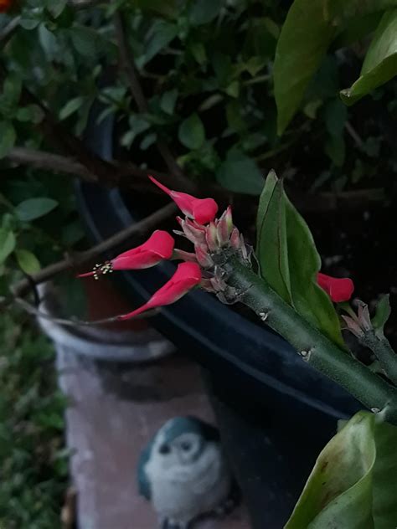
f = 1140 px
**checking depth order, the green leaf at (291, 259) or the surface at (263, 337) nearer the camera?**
the green leaf at (291, 259)

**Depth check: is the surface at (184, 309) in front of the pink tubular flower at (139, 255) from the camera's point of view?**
no

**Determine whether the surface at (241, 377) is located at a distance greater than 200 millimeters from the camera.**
yes

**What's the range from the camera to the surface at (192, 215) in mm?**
approximately 303 millimeters

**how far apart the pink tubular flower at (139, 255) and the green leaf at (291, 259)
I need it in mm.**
approximately 51 millimeters

